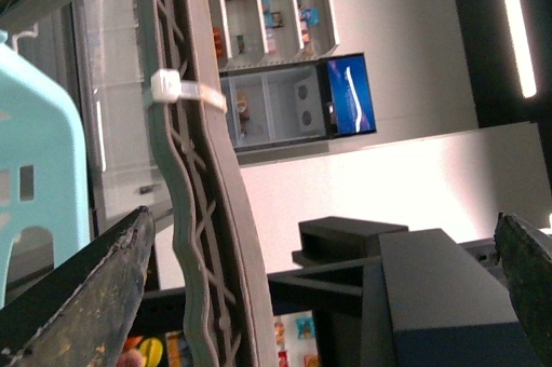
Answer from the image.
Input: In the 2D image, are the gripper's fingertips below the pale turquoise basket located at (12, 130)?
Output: yes
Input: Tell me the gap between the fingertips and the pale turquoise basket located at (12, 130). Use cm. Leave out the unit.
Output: 26.2
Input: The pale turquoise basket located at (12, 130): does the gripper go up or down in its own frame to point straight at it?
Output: down
